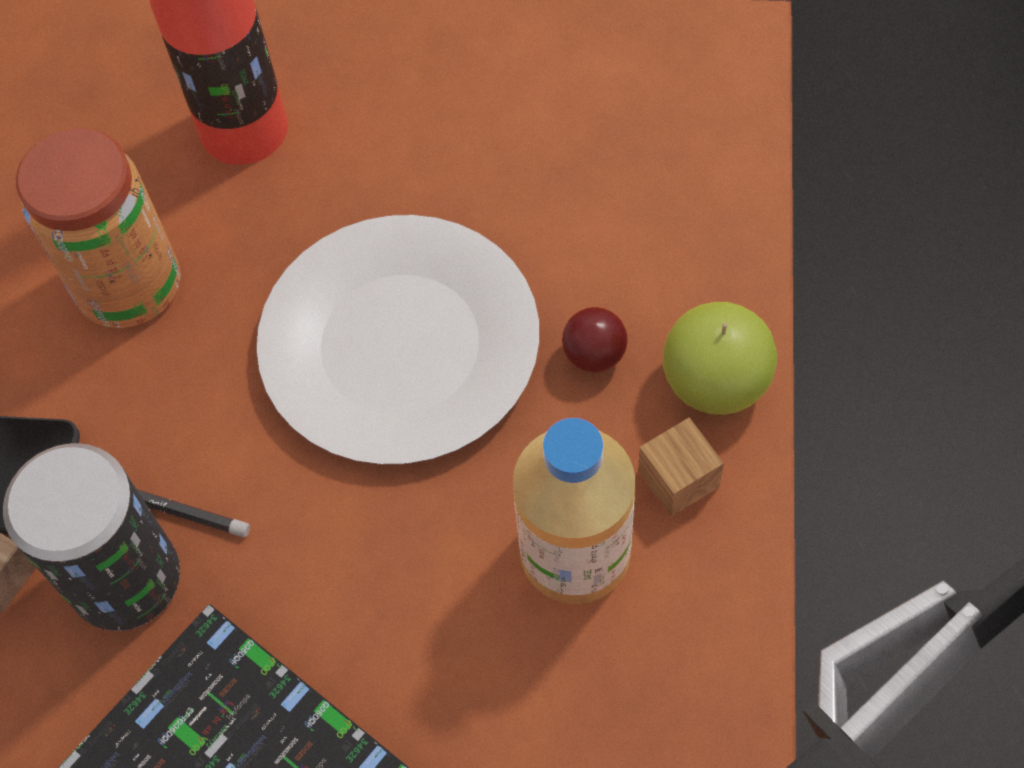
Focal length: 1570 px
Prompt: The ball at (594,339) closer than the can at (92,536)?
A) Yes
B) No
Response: B

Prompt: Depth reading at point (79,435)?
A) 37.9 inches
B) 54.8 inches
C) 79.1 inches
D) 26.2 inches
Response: A

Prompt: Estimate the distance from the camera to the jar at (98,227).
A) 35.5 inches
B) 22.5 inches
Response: A

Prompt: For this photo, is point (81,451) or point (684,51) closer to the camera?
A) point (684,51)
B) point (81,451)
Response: B

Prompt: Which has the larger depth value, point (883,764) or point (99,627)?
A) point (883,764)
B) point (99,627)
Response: A

